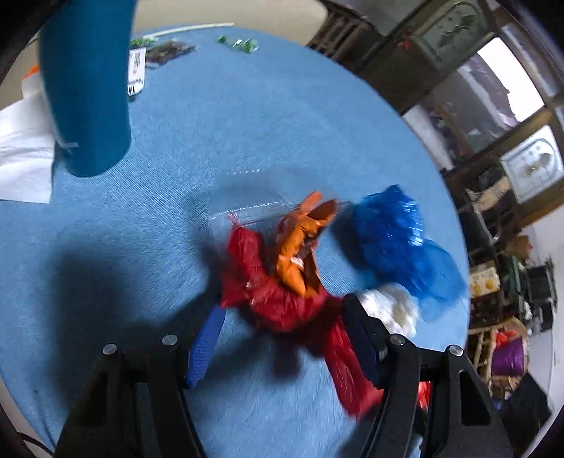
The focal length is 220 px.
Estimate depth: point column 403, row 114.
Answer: 1773 millimetres
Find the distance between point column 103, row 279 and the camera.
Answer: 91 millimetres
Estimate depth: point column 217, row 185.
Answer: 146 millimetres
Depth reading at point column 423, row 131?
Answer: 2541 millimetres
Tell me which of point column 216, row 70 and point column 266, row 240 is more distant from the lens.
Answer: point column 216, row 70
